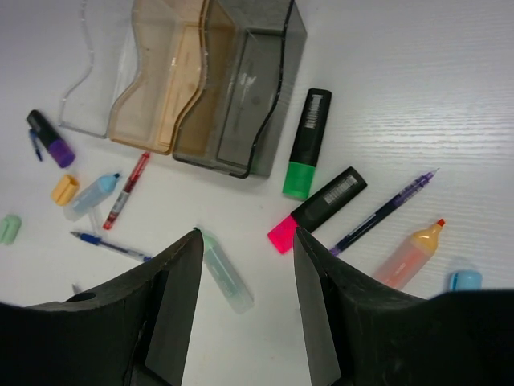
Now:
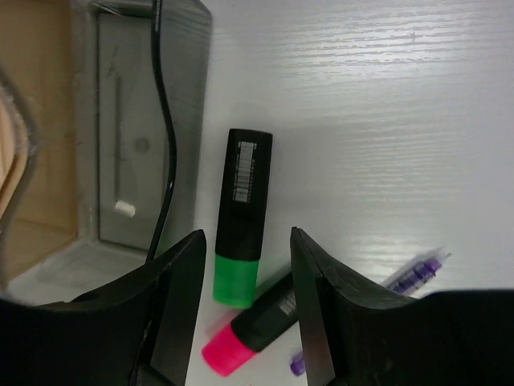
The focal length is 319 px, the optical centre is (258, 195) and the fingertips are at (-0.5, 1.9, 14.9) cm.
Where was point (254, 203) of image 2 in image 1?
[317, 130]
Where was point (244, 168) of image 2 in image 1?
[314, 109]
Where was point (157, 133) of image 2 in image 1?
[266, 94]
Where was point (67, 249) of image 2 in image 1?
[194, 164]
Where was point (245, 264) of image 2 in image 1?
[306, 167]
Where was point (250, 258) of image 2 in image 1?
[310, 163]
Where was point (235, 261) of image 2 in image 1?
[300, 164]
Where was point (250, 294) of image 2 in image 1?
[307, 189]
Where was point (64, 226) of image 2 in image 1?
[196, 148]
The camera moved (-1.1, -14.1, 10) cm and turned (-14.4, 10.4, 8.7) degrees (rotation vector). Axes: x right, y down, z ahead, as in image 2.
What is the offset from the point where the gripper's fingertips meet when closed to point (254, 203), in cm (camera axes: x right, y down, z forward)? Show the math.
Same point in image 1: (317, 130)
Lens distortion: small
Without the rotation = (317, 130) rotated by (14.4, -10.4, -8.7) degrees = (243, 37)
Parallax in y = 37 - 203 = -166 px
Pixels from centre = 37 - 195 = -158 px
Depth = (focal length × move down - pixels from centre × move ahead) / parallax = (319 × (-14.1) - (-158) × 10) / (-166) = (-4497.9 - (-1580)) / (-166) = -2917.9 / (-166) = 17.6 cm
Right of the camera = (x - centre x) × depth / focal length = (254 - 258) × 17.6 / 319 = -0.2 cm
Down from the camera = (y - centre y) × depth / focal length = (203 - 195) × 17.6 / 319 = 0.4 cm
From the fingertips = (right, down, depth) - fingertips = (-0.2, 0.4, 17.6) - (-0.5, 1.9, 14.9) = (0.3, -1.5, 2.7) cm
Between the fingers? no
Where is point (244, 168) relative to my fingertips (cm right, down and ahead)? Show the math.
Same point in image 1: (314, 109)
Lens distortion: small
Without the rotation = (314, 109) rotated by (14.4, -10.4, -8.7) degrees = (237, 12)
Parallax in y = 12 - 168 = -156 px
Pixels from centre = 12 - 195 = -183 px
Depth = (focal length × move down - pixels from centre × move ahead) / parallax = (319 × (-14.1) - (-183) × 10) / (-156) = (-4497.9 - (-1830)) / (-156) = -2667.9 / (-156) = 17.1 cm
Right of the camera = (x - centre x) × depth / focal length = (244 - 258) × 17.1 / 319 = -0.8 cm
Down from the camera = (y - centre y) × depth / focal length = (168 - 195) × 17.1 / 319 = -1.4 cm
From the fingertips = (right, down, depth) - fingertips = (-0.8, -1.4, 17.1) - (-0.5, 1.9, 14.9) = (-0.3, -3.3, 2.2) cm
Between the fingers? no
